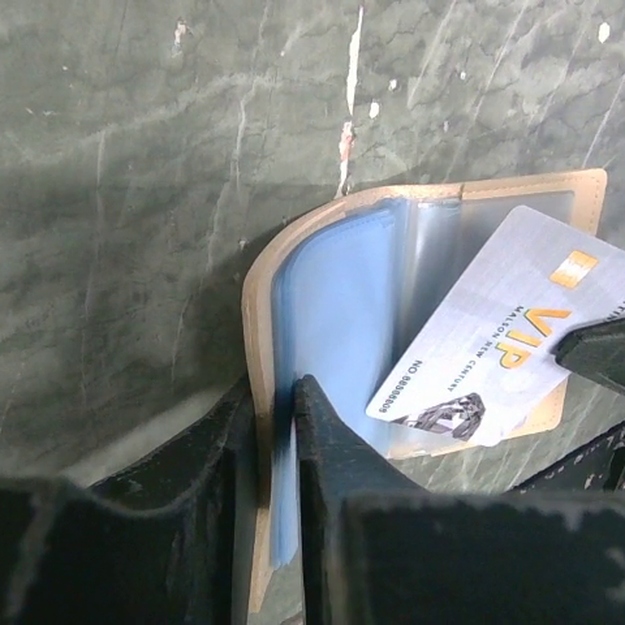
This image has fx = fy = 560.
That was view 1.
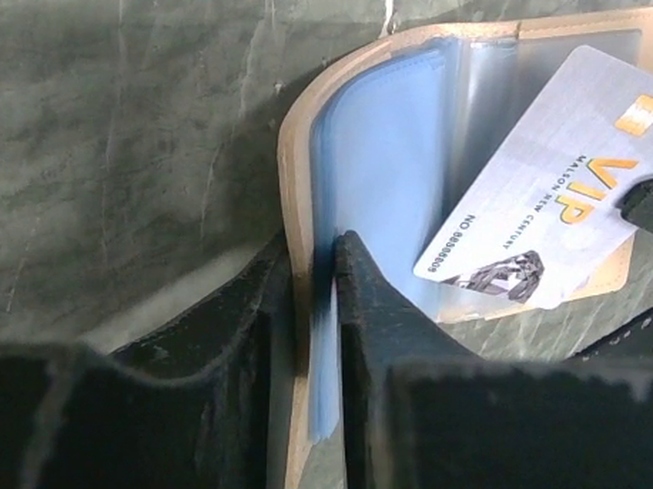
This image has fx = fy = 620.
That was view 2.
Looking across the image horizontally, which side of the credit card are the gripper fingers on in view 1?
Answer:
left
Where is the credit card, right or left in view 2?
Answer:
right
